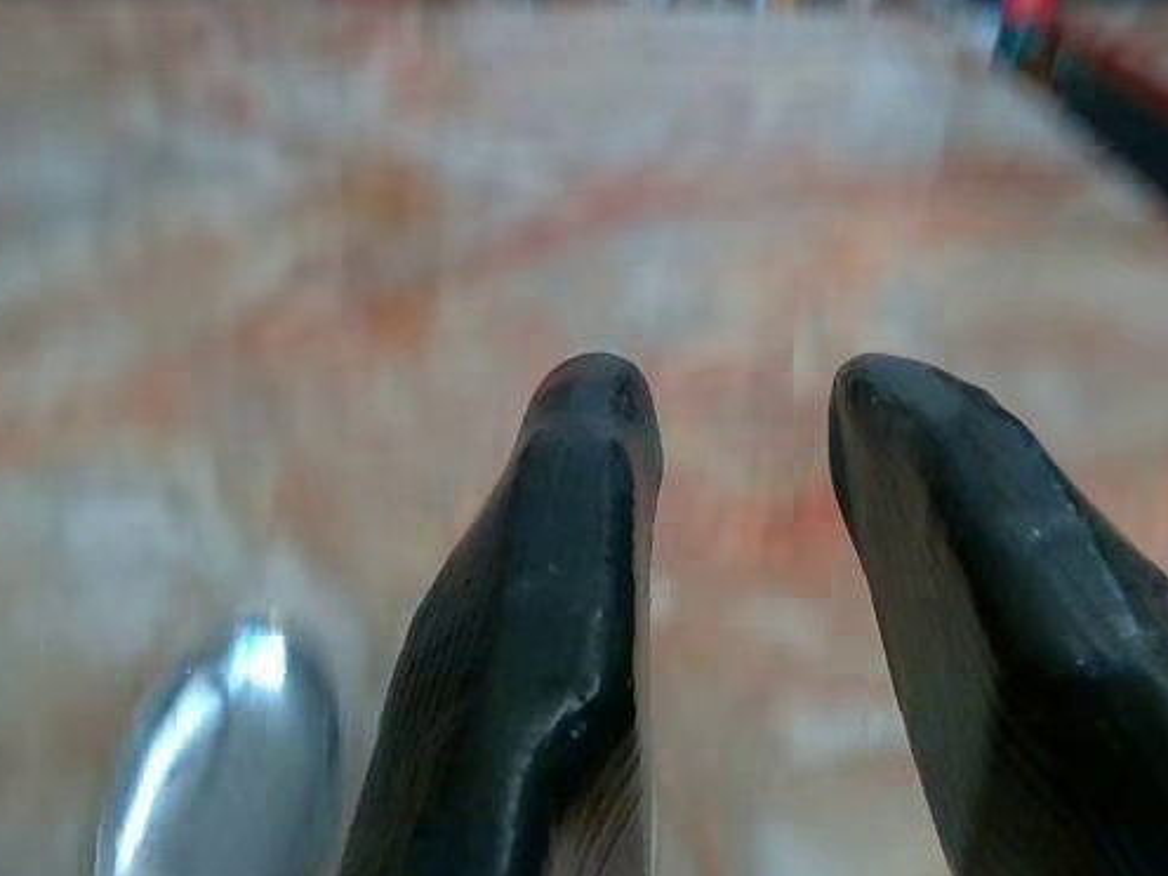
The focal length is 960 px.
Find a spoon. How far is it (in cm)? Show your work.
Location: (222, 811)
Edges: (121, 759), (340, 759)
Span in the image = 340 − 121 = 219 px
True span ≈ 3.7 cm
Distance = focal length × true span / span in the image = 960 × 3.7 / 219 = 16.2 cm
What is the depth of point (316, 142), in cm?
46.4
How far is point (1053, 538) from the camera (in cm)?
6.4
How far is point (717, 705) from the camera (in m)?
0.19
